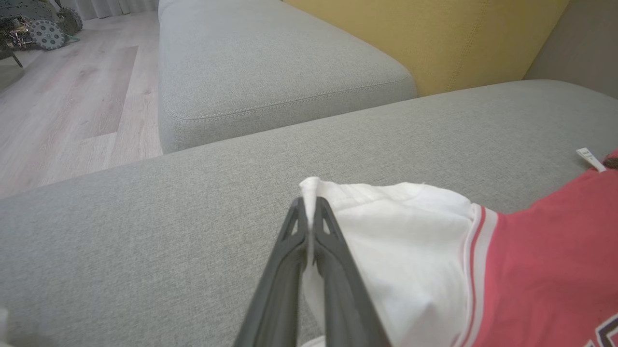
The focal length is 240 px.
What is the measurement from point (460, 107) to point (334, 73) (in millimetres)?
249

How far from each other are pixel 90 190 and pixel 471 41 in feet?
2.233

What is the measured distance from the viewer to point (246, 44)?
1.779ft

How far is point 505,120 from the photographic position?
308mm

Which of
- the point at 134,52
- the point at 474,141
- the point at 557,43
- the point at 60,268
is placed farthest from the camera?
the point at 134,52

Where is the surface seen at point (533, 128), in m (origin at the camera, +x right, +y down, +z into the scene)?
(0.290, -0.072, 0.294)

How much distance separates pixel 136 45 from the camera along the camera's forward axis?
1676 mm

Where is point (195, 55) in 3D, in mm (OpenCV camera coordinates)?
(-257, -291, 523)

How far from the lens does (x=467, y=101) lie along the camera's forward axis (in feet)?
1.185

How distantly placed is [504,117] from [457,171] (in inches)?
6.57

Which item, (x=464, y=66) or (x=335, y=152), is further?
(x=464, y=66)

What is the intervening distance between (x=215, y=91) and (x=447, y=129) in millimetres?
375

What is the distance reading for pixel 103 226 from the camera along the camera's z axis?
19.2 cm

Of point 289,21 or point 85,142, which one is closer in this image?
point 289,21

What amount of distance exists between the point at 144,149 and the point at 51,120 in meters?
0.564

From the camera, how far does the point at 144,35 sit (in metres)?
1.847

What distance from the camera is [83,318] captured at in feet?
0.463

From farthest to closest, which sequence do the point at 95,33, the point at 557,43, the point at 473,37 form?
the point at 95,33
the point at 557,43
the point at 473,37

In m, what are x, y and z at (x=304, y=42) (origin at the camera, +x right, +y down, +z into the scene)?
(-0.011, -0.340, 0.560)

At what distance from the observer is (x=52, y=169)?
765mm

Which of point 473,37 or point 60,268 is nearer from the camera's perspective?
point 60,268

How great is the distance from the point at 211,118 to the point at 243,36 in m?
0.320

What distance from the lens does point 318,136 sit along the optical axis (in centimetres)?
28.7
